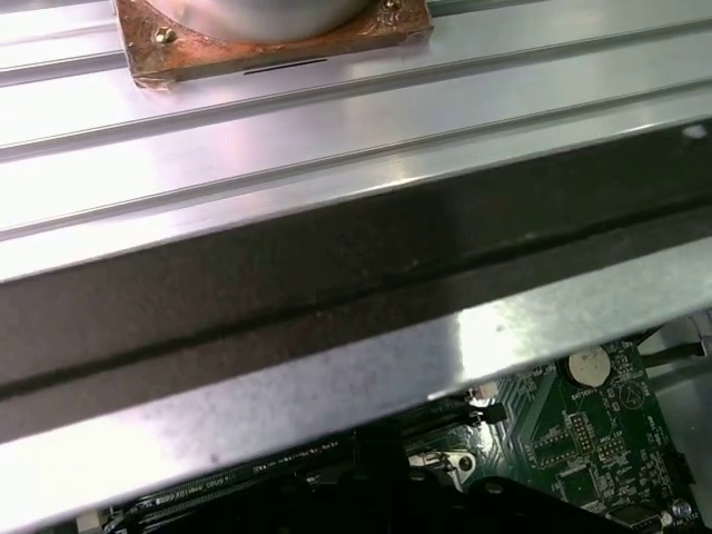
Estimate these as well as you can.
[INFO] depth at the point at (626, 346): 20.2 cm.
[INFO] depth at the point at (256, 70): 22.6 cm.
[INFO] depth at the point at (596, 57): 25.6 cm.
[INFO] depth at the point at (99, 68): 21.5 cm.
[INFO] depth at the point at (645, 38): 26.3 cm.
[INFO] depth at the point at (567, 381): 19.5 cm.
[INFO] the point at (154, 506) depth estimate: 16.2 cm.
